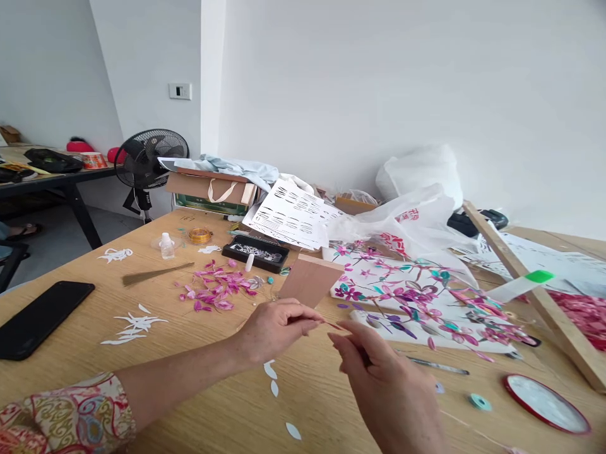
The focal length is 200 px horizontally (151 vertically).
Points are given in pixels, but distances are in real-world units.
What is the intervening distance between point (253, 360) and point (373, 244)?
25.19 inches

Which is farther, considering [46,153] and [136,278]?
[46,153]

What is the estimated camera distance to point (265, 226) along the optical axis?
0.575 meters

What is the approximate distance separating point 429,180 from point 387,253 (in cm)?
50.3

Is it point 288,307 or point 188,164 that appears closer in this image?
point 288,307

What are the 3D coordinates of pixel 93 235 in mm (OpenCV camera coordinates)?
(-1361, 81, 949)

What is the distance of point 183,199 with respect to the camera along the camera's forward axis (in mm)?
669

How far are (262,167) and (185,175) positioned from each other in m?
0.259

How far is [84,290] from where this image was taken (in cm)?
27.1

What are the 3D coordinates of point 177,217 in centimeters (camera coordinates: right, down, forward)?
(-43.7, -4.6, 61.0)

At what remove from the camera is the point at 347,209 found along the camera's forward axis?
2.756 feet

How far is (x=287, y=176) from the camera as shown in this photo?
775 mm

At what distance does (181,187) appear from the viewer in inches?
22.98

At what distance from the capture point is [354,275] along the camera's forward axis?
0.554 meters

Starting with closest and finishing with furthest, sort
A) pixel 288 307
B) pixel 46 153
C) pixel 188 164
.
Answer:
pixel 288 307 < pixel 188 164 < pixel 46 153

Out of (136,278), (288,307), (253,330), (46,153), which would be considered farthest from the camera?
(46,153)

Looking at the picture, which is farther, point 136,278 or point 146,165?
point 146,165

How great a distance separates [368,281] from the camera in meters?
0.547

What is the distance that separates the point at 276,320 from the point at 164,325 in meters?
0.227

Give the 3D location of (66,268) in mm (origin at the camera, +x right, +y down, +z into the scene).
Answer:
(-516, 127, 298)

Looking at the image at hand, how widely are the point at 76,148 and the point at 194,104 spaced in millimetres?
1028

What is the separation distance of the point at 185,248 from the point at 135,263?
13.4 centimetres

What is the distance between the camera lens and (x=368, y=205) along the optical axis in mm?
847
